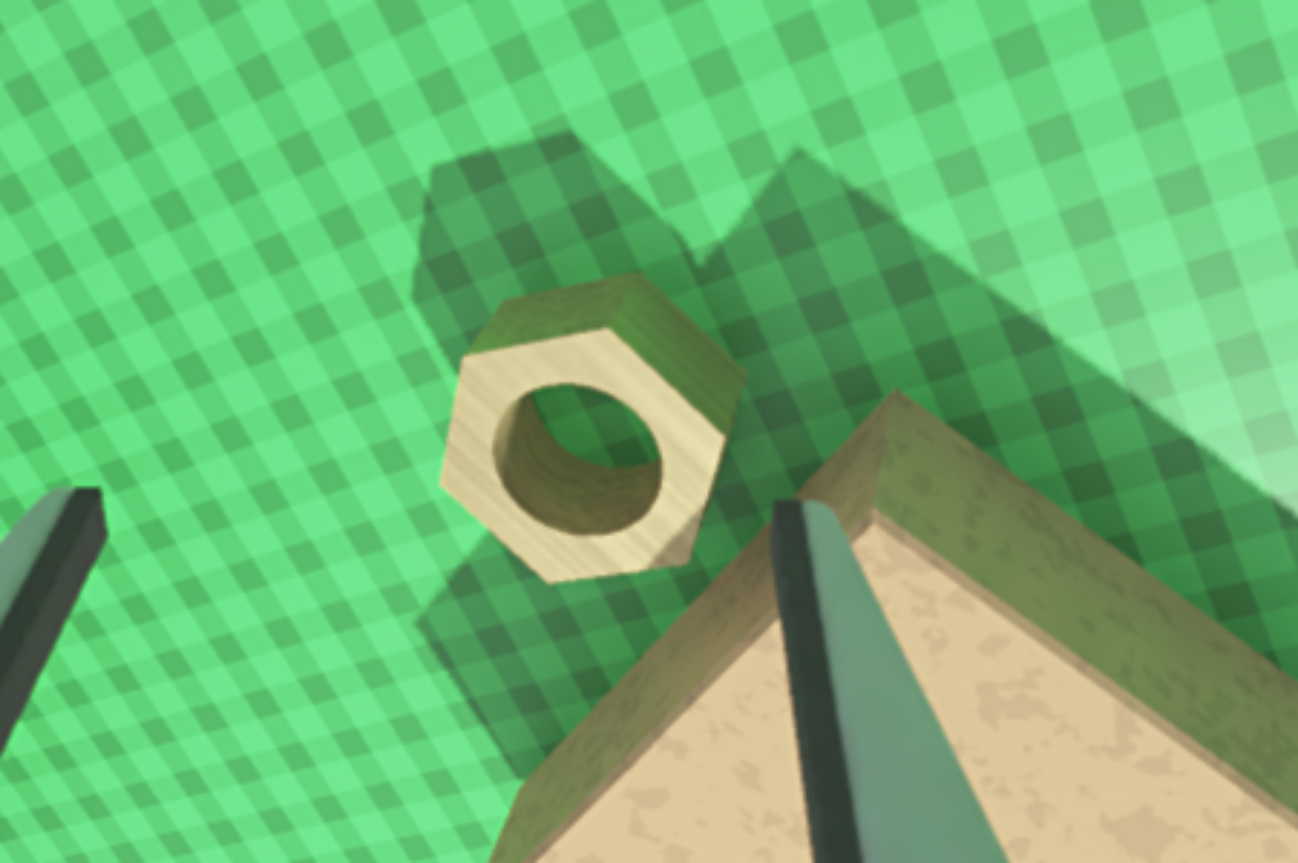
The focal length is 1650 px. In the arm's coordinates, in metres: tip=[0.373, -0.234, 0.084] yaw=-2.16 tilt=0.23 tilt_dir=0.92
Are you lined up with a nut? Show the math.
Nut: pixel (562, 487)
Going straight down, the gripper lands at: (607, 240)
Gap right in the picture ≈ -0.004 m
Gap up in the picture ≈ -0.025 m
Picture right, in the arm's axes = (cos(yaw), sin(yaw)) = (cos(-2.16), sin(-2.16)) = (-0.556, -0.831)
Picture up, in the arm's axes = (-sin(yaw), cos(yaw)) = (0.831, -0.556)
Move = gap right · picture right + gap up · picture up = -0.004 · (-0.556, -0.831) + (-0.025) · (0.831, -0.556) = (-0.019, 0.017) m
Goal = tip + move = (0.373, -0.234) + (-0.019, 0.017) = (0.354, -0.217) m
Length of the move = √((-0.019)² + 0.017²) = 0.025 m
Lined up (within 0.02 m)? 0.025 ≥ 0.02, so no
